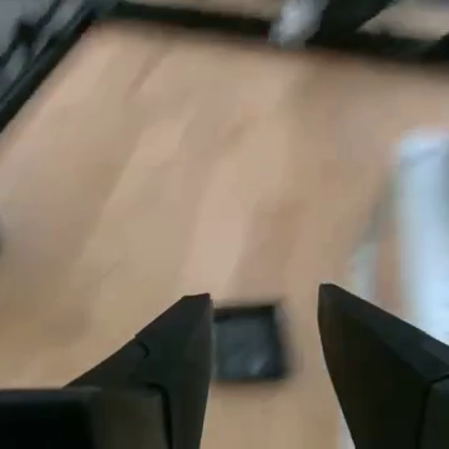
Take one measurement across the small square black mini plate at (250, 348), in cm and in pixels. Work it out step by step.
Physical size ≈ 5.9 cm
Opposite edges: (248, 306), (251, 380)
Size in pixels = √((251 - 248)² + (380 - 306)²) = 74 px
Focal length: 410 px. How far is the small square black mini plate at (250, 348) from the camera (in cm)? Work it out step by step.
Distance from the camera = focal length × physical size / size in pixels = 410 × 5.9 / 74 = 32.7 cm
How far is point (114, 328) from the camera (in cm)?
32.7
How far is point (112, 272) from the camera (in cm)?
35.9
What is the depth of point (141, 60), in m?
0.559
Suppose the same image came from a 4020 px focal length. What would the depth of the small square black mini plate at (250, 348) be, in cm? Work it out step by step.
Distance from the camera = focal length × physical size / size in pixels = 4020 × 5.9 / 74 = 320.5 cm
